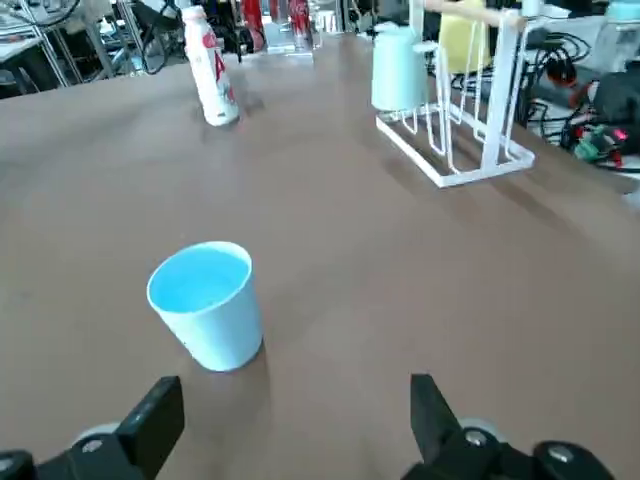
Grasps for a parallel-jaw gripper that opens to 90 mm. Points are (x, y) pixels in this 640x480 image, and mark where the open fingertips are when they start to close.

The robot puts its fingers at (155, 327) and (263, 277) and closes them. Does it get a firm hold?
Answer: Yes

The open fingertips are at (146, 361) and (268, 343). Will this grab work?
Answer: No

